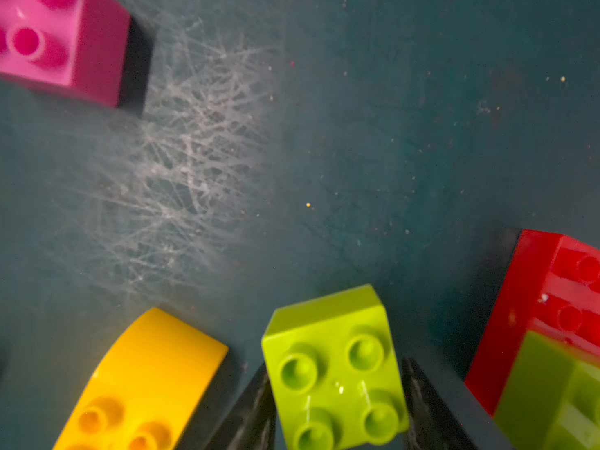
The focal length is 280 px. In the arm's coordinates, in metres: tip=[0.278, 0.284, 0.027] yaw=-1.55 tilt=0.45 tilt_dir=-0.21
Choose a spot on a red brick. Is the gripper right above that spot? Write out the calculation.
Red brick: pixel (549, 293)
Where the gripper would land: (333, 377)
Gap right in the picture ≈ 0.074 m
Gap up in the picture ≈ 0.027 m
Picture right, in the arm's axes = (cos(yaw), sin(yaw)) = (cos(-1.55), sin(-1.55)) = (0.021, -1.000)
Picture up, in the arm's axes = (-sin(yaw), cos(yaw)) = (1.000, 0.021)
Move = gap right × picture right + gap up × picture up = 0.074 × (0.021, -1.000) + 0.027 × (1.000, 0.021) = (0.029, -0.073) m
Goal = tip + move = (0.278, 0.284) + (0.029, -0.073) = (0.307, 0.211) m
Distance to move = √(0.029² + (-0.073)²) = 0.079 m
Lined up (within 0.02 m)? 0.079 ≥ 0.02, so no
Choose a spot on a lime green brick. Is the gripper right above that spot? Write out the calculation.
Lime green brick: pixel (333, 388)
Where the gripper would land: (333, 377)
Gap right in the picture ≈ -0.002 m
Gap up in the picture ≈ 0.009 m (as if seen from straight overhead; perspective puts the point's pixel below the landing spot)
Picture right, in the arm's axes = (cos(yaw), sin(yaw)) = (cos(-1.55), sin(-1.55)) = (0.021, -1.000)
Picture up, in the arm's axes = (-sin(yaw), cos(yaw)) = (1.000, 0.021)
Move = gap right × picture right + gap up × picture up = -0.002 × (0.021, -1.000) + 0.009 × (1.000, 0.021) = (0.009, 0.002) m
Goal = tip + move = (0.278, 0.284) + (0.009, 0.002) = (0.287, 0.286) m
Distance to move = √(0.009² + 0.002²) = 0.009 m
Lined up (within 0.02 m)? 0.009 < 0.02, so yes
